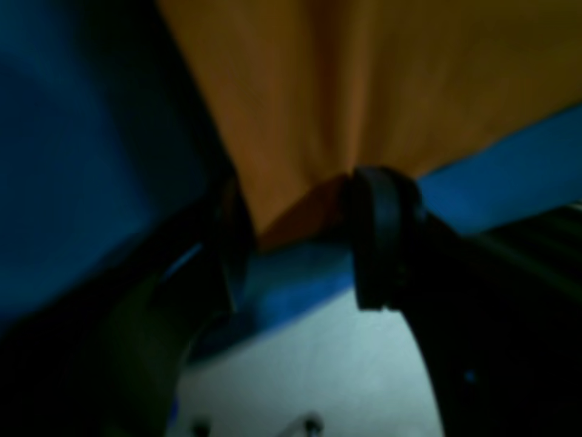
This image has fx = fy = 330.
### Answer this for the image: pixel <23, 20> closer to the camera than pixel <331, 298>? (Y/N)
Y

### Find the distance between pixel <68, 84> and the camera. Answer in cm. Number only.
9.1

### Pixel <251, 320> closer than 8 centimetres to the lens? (Y/N)
N

### Pixel <284, 129> is how far from the camera? Answer in cm. Number only.
10.2

